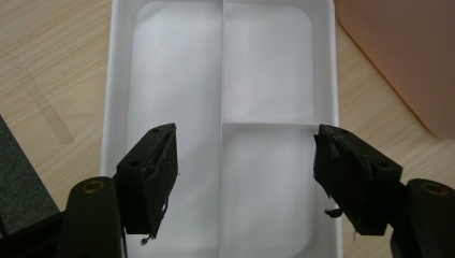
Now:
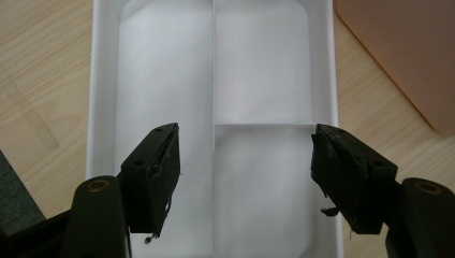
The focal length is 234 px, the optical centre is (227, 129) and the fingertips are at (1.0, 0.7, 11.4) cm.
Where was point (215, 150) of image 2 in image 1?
[222, 148]
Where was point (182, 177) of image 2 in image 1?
[182, 177]
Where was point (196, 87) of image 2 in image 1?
[205, 88]
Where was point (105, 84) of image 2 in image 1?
[120, 83]
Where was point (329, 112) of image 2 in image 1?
[331, 113]
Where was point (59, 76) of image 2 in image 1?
[76, 75]
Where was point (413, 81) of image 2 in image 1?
[410, 86]
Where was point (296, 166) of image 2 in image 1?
[298, 165]
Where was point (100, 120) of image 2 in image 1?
[114, 117]
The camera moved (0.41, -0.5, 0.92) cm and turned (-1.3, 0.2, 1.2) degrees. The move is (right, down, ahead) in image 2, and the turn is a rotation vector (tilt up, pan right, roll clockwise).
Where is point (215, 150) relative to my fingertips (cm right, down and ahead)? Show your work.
In image 1: (222, 148)
Lens distortion: small
Corrected for the turn = (222, 148) rotated by (1.3, -0.2, -1.2) degrees = (222, 143)
Parallax in x = 222 − 215 = 7 px, too small to triangulate
Estimated depth ≈ 17.3 cm
Right of the camera = (x − centre x) × depth ÷ focal length = (215 − 227) × 17.3 ÷ 234 = -0.9 cm
Down from the camera = (y − centre y) × depth ÷ focal length = (150 − 129) × 17.3 ÷ 234 = 1.6 cm
From the fingertips = (right, down, depth) − fingertips = (-0.9, 1.6, 17.3) − (1.0, 0.7, 11.4) = (-1.9, 0.9, 5.9) cm
Between the fingers? no
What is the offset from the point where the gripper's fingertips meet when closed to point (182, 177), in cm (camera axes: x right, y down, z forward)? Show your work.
In image 1: (182, 177)
Lens distortion: small
Corrected for the turn = (182, 177) rotated by (1.3, -0.2, -1.2) degrees = (182, 172)
Parallax in y = 172 − 177 = -5 px, too small to triangulate
Estimated depth ≈ 17.1 cm
Right of the camera = (x − centre x) × depth ÷ focal length = (182 − 227) × 17.1 ÷ 234 = -3.3 cm
Down from the camera = (y − centre y) × depth ÷ focal length = (177 − 129) × 17.1 ÷ 234 = 3.5 cm
From the fingertips = (right, down, depth) − fingertips = (-3.3, 3.5, 17.1) − (1.0, 0.7, 11.4) = (-4.3, 2.8, 5.7) cm
Between the fingers? no
